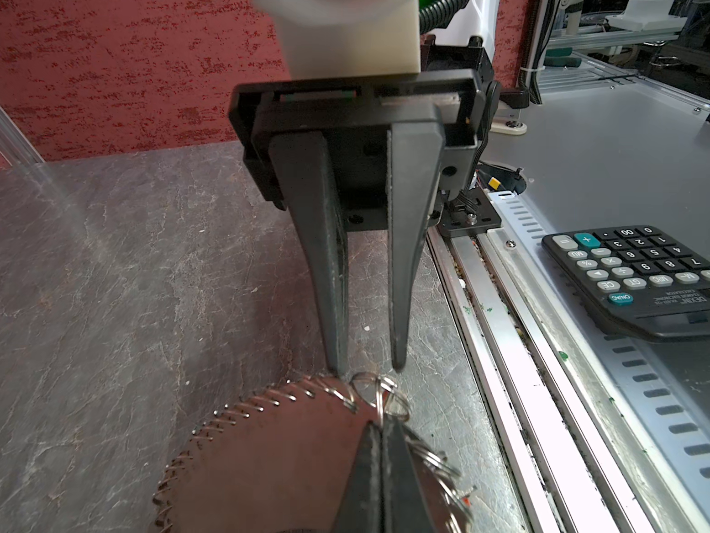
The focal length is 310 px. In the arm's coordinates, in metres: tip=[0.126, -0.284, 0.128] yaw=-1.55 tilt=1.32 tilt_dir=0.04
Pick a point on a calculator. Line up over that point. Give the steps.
Calculator: at (654, 293)
Where the gripper would land: (397, 529)
Error right in the picture ≈ 0.209 m
Error up in the picture ≈ 0.125 m
Picture right, in the arm's axes = (cos(yaw), sin(yaw)) = (cos(-1.55), sin(-1.55)) = (0.021, -1.000)
Picture up, in the arm's axes = (-sin(yaw), cos(yaw)) = (1.000, 0.021)
Move = error right × picture right + error up × picture up = 0.209 × (0.021, -1.000) + 0.125 × (1.000, 0.021) = (0.129, -0.206) m
New position = tip + move = (0.126, -0.284) + (0.129, -0.206) = (0.255, -0.490) m
Distance to move = √(0.129² + (-0.206)²) = 0.243 m
Lined up before moving (within 0.02 m)? 0.243 ≥ 0.02, so no
